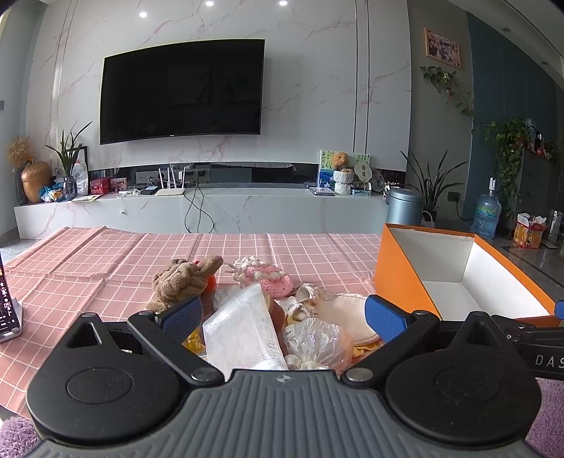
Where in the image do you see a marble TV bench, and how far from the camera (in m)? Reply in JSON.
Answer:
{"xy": [212, 208], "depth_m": 1.635}

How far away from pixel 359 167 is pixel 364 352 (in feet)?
5.613

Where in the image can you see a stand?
(19, 317)

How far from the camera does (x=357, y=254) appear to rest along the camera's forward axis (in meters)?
0.600

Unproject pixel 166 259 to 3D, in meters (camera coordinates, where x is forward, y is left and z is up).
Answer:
(0.541, 0.261, -0.055)

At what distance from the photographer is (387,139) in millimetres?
1833

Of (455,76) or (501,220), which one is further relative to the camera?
(501,220)

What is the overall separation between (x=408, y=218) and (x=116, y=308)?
5.338 ft

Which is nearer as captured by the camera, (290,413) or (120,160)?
(290,413)

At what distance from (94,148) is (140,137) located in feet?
1.671

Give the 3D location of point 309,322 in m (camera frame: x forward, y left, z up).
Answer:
(0.270, -0.028, -0.094)

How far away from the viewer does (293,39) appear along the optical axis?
59.62 inches

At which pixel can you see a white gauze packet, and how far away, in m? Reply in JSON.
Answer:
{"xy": [243, 331], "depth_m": 0.250}

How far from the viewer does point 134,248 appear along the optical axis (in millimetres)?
577

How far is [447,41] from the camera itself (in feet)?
5.061

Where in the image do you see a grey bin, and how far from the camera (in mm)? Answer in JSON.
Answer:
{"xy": [404, 210], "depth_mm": 1544}

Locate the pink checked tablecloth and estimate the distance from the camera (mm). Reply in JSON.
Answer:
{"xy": [106, 261], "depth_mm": 504}

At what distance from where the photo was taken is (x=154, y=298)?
0.400m

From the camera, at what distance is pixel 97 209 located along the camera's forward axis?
5.022 ft

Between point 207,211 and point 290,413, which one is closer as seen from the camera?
point 290,413

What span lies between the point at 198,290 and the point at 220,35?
191.1cm

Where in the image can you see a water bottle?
(486, 217)

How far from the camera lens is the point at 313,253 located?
603mm
